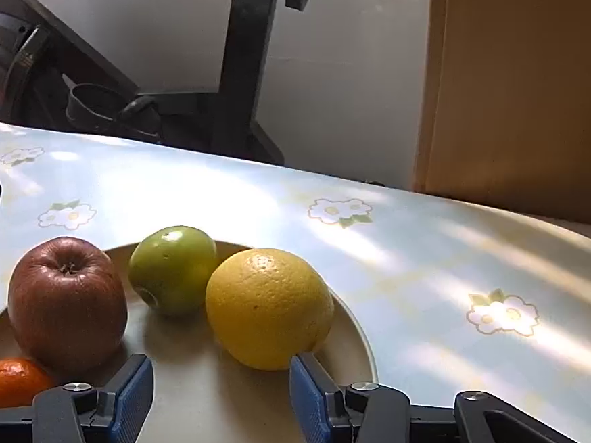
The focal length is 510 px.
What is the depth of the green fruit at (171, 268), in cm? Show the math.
Physical size: about 4.7 cm
Edge pixels: (156, 310), (187, 226)
Apparent size = sqrt((187 - 156)^2 + (310 - 226)^2) = 90 px
Depth = focal length * physical size / apparent size = 510 * 4.7 / 90 = 26.6 cm
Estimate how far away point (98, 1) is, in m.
1.050
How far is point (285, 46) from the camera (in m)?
0.961
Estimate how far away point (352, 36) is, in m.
0.893
